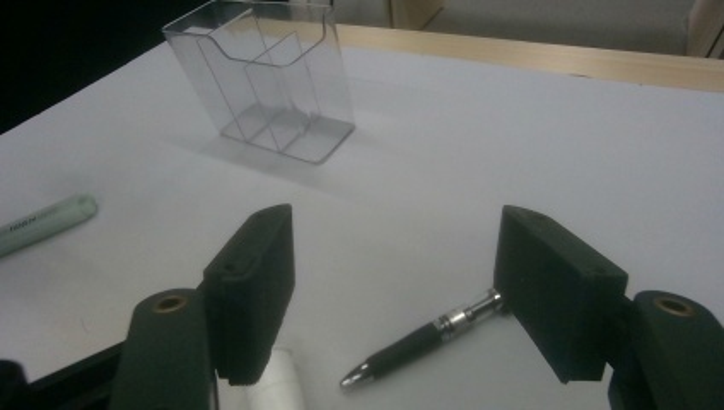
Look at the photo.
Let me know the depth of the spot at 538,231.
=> approximately 8.2 centimetres
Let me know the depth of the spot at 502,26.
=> approximately 186.7 centimetres
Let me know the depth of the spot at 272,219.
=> approximately 9.0 centimetres
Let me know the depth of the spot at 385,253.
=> approximately 23.5 centimetres
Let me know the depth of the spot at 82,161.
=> approximately 36.4 centimetres
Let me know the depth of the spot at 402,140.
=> approximately 30.9 centimetres
